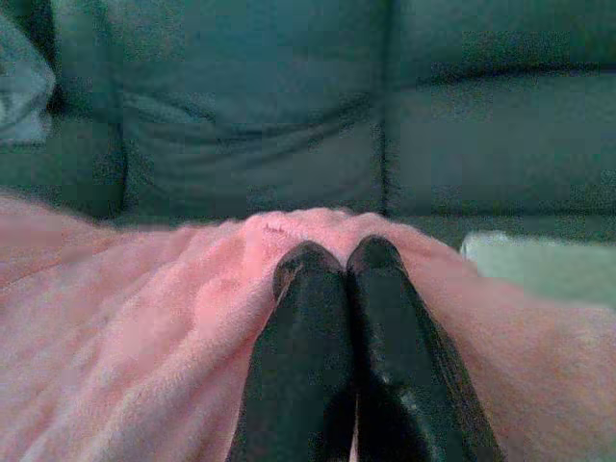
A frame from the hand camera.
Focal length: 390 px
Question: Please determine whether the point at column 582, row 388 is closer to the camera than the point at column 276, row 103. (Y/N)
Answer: Y

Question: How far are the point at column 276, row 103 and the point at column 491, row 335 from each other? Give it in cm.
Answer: About 61.5 cm, straight-line.

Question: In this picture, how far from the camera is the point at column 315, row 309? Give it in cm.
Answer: It's 6.5 cm away.

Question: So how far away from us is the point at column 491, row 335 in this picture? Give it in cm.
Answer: I'd say 7.8 cm.

